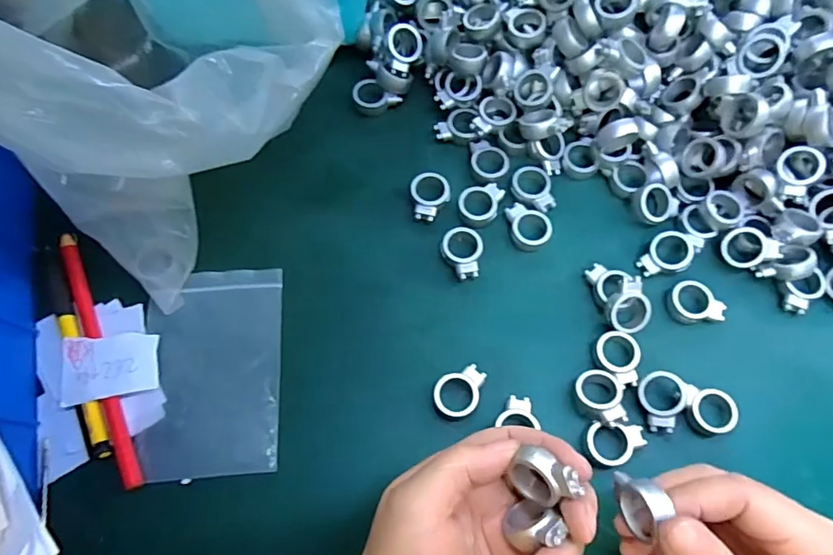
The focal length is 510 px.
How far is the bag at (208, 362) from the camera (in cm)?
30.5
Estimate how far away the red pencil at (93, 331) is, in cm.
30.2
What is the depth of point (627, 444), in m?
0.284
